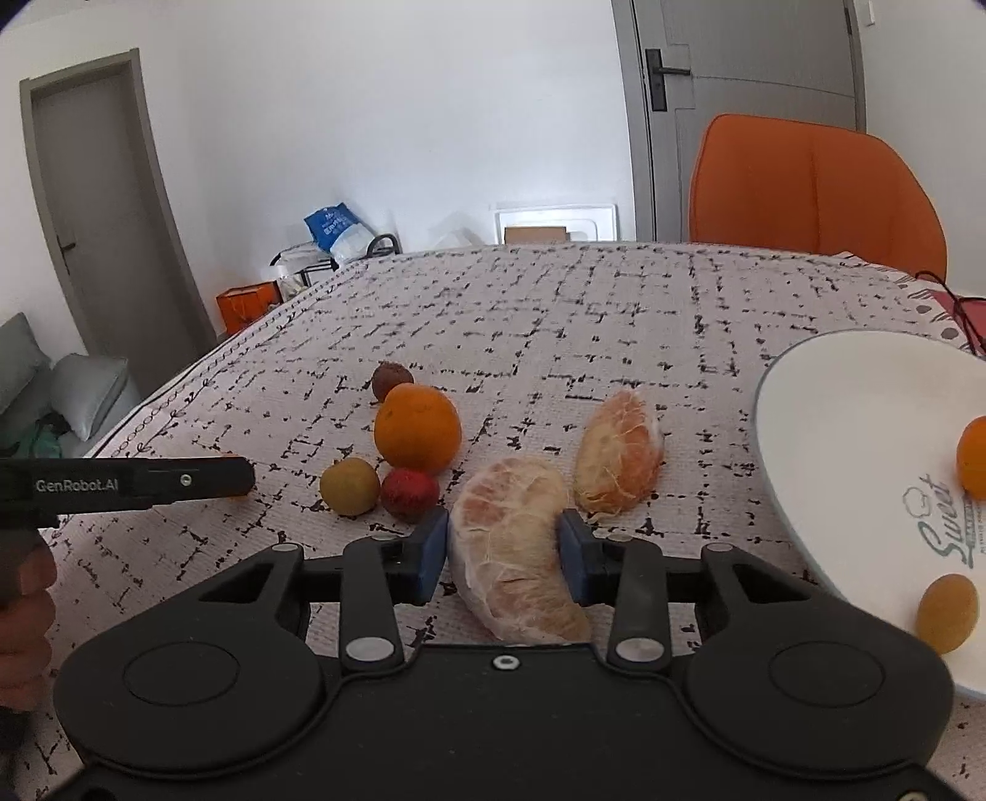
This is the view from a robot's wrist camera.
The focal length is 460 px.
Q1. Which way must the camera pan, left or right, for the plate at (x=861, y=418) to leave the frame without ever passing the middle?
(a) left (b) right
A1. (a) left

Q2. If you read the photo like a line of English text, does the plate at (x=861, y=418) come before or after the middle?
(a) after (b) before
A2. (a) after

